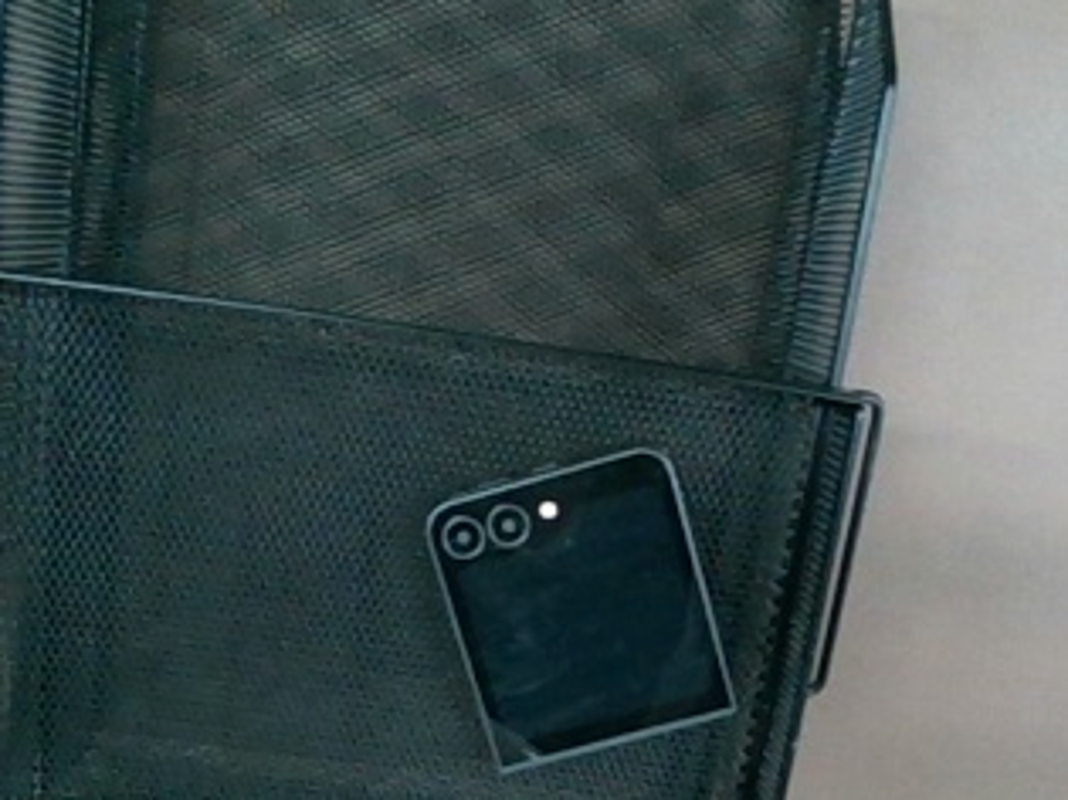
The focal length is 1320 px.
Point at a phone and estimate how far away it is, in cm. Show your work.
Pixel: (571, 577)
Edges: (543, 474), (614, 743)
Size in the image = sqrt((614 - 543)**2 + (743 - 474)**2) = 278 px
True size ~ 8.1 cm
Distance = focal length * true size / size in the image = 1320 * 8.1 / 278 = 38.5 cm
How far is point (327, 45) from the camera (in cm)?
46.5
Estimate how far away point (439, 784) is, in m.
0.529
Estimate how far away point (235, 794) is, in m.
0.520
